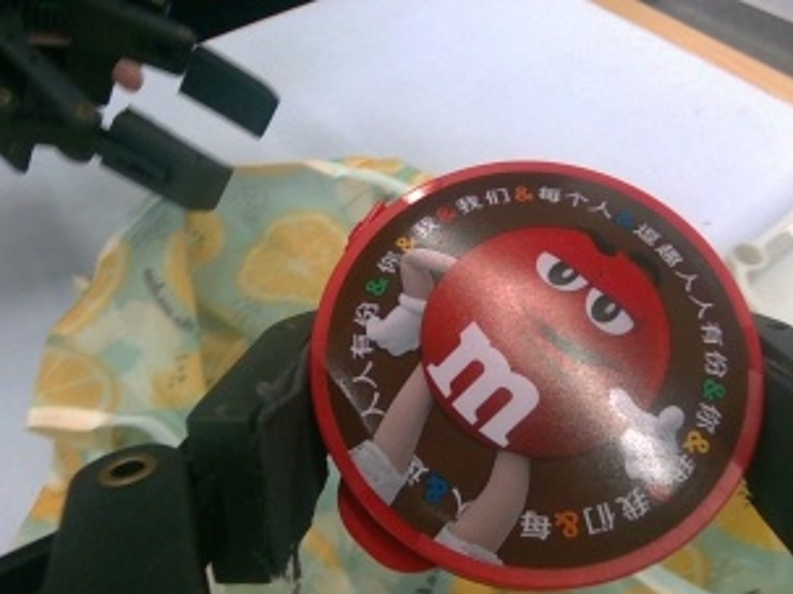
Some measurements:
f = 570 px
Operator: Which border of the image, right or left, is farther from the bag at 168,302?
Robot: right
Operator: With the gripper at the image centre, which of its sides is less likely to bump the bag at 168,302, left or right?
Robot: right
